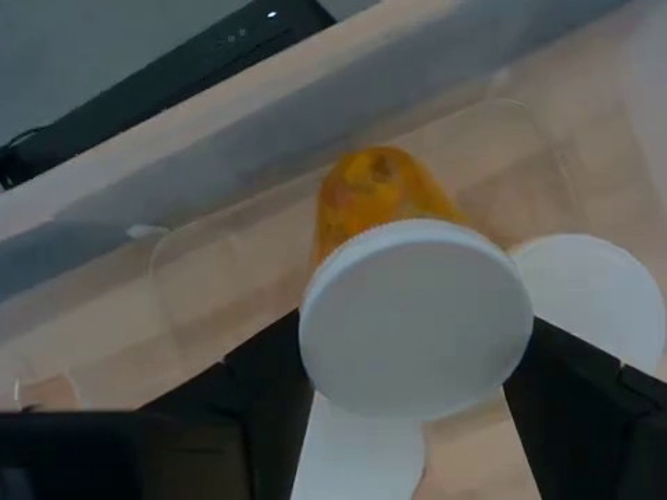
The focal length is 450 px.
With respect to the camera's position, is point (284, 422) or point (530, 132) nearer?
point (284, 422)

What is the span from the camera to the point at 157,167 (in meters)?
0.182

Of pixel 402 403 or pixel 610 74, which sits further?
pixel 610 74

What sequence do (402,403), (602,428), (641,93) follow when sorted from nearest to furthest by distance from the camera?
(602,428) → (402,403) → (641,93)

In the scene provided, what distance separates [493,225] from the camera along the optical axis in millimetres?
165

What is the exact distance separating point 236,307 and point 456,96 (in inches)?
4.61

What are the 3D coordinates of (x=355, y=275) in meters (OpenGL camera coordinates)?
(0.004, -0.004, -0.077)

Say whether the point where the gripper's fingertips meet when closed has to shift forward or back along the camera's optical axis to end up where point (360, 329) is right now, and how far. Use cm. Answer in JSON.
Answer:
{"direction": "back", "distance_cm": 2.7}

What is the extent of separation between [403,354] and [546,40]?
13.9 cm

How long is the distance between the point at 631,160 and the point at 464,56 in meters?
0.073

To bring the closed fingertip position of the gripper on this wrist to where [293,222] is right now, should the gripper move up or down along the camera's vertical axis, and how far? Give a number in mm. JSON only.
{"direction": "up", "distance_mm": 30}

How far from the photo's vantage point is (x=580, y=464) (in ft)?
0.220

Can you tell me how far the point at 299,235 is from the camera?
176 mm

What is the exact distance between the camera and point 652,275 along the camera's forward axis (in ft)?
0.515

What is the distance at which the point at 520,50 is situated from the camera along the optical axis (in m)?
0.160

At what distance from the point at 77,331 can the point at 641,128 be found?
23.4cm

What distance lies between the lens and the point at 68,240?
0.190m

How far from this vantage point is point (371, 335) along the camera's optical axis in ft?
0.269

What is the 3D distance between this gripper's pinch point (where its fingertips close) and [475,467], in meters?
0.097

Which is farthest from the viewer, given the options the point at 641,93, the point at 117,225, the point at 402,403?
the point at 117,225

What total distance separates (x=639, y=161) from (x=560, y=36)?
54mm

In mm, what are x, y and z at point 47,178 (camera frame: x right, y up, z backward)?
(-114, 29, -190)

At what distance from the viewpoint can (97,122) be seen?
0.186 m

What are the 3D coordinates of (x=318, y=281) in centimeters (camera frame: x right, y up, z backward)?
(-0.2, -0.6, -8.0)

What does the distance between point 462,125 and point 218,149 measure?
3.68 inches

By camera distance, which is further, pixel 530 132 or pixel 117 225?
pixel 117 225

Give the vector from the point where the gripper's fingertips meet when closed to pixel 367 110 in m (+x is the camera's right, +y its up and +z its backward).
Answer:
(-0.006, 0.073, -0.062)
